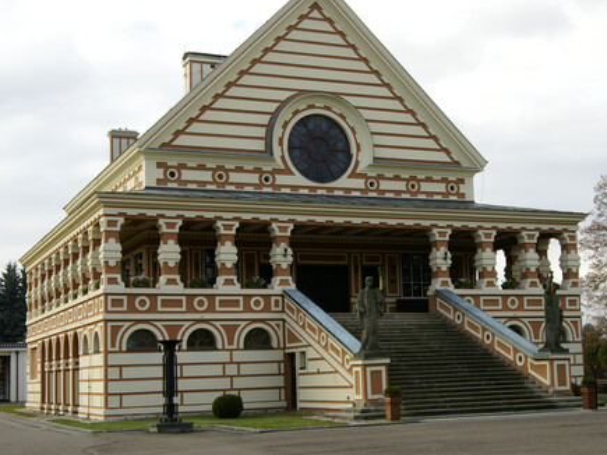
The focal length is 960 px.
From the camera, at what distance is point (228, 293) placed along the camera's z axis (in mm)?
32430

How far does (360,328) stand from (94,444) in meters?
12.8

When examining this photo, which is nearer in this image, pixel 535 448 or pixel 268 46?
pixel 535 448

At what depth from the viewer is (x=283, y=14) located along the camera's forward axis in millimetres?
36920

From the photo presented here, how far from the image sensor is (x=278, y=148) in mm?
35851

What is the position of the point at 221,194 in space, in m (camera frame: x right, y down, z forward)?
(-2.89, -1.15, 33.83)

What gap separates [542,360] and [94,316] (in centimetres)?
1469

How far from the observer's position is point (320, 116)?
3700 cm

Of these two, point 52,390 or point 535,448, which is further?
point 52,390

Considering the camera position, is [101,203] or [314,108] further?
[314,108]

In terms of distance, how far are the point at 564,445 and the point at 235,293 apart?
1724cm

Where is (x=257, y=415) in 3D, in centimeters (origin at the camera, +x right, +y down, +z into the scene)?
(-150, 610, 3101)

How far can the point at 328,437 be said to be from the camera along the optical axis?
68.3 feet

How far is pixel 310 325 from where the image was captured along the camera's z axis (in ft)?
101

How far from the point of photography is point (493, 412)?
88.9 ft

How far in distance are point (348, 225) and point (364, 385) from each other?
8.87 meters

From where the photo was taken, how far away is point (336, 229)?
35765 mm

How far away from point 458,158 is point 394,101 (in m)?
3.52

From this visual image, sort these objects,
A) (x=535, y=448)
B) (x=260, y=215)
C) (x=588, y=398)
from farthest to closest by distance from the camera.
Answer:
(x=260, y=215)
(x=588, y=398)
(x=535, y=448)

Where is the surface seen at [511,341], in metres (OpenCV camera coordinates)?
(6.73, 3.68, 30.64)

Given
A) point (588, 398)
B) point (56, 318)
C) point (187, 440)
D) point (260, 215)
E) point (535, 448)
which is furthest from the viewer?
point (56, 318)

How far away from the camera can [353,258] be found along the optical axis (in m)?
37.5

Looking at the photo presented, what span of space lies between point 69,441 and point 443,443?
9.80 meters
